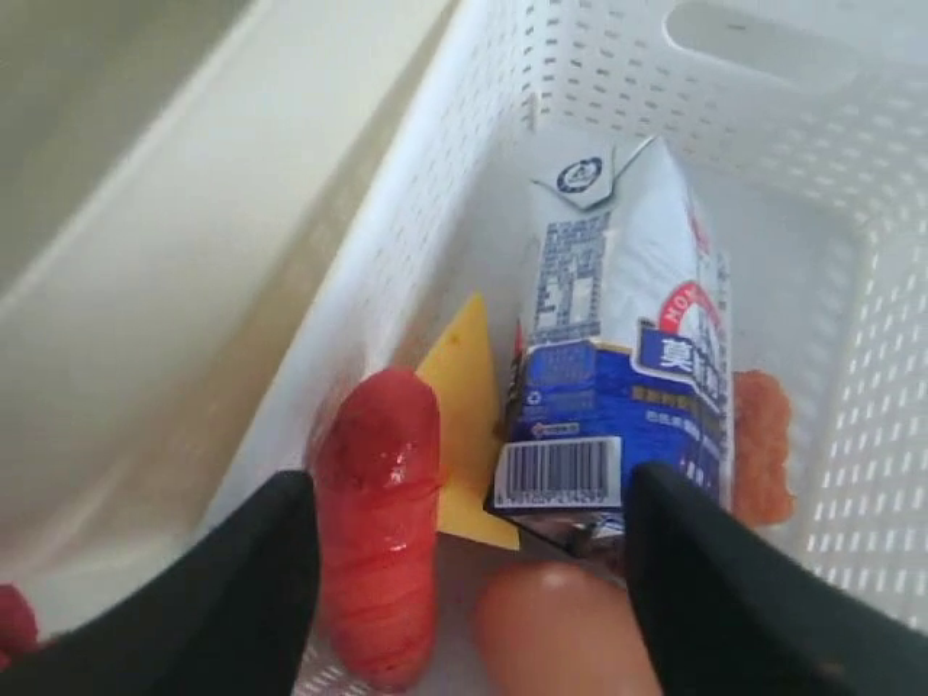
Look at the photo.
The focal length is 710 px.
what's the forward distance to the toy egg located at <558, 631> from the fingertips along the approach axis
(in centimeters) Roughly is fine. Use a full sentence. Along the tool axis, the toy egg located at <558, 631> sits beyond the tool tip by 4 cm.
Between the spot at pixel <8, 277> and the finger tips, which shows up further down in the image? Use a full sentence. In the image, the finger tips appear further down.
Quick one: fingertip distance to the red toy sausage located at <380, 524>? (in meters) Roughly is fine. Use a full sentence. The red toy sausage located at <380, 524> sits 0.04 m from the gripper's fingertips.
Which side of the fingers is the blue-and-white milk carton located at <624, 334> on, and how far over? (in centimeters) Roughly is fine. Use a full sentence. The lateral shift required before the jaws line up with the blue-and-white milk carton located at <624, 334> is 4 cm to the right.
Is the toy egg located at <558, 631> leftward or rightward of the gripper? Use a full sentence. From the hand's current position, the toy egg located at <558, 631> is to the right.
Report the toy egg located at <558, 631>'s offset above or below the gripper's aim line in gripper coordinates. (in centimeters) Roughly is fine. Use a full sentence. The gripper's vertical error to the toy egg located at <558, 631>, expressed in its own frame, is 6 cm down.
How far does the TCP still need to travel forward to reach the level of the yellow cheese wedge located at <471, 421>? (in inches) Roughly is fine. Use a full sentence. The forward offset of the yellow cheese wedge located at <471, 421> from the gripper's fingertips along the approach axis is 3 in.
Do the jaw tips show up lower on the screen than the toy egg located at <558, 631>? No.
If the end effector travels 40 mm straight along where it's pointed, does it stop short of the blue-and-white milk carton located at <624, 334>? yes
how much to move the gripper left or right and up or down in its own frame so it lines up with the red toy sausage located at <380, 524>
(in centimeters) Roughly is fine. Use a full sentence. Aligning the claw with the red toy sausage located at <380, 524> in the gripper's frame takes 2 cm to the left and 2 cm down.
